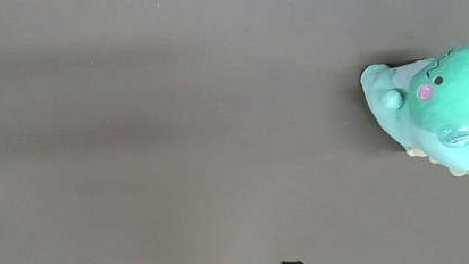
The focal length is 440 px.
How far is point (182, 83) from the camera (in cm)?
58.4
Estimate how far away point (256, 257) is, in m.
0.655
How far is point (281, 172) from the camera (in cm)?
61.4
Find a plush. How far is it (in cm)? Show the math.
Pixel: (457, 108)
Edges: (437, 57), (462, 175)
Span in pixels = √((462 − 437)² + (175 − 57)²) = 121 px
True span ≈ 12.3 cm
Distance = focal length × true span / span in pixels = 440 × 12.3 / 121 = 44.7 cm
